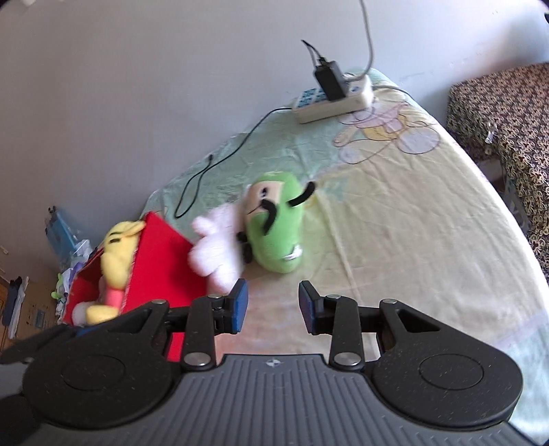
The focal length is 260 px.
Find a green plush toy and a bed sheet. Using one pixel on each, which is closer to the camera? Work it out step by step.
Green plush toy: pixel (275, 197), depth ≈ 29.6 cm
Bed sheet: pixel (405, 220), depth ≈ 25.8 cm
Comparison: 25.8 < 29.6
Closer to the camera: bed sheet
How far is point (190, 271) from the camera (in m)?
0.356
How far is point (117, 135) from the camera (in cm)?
61.3
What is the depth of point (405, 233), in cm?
24.9
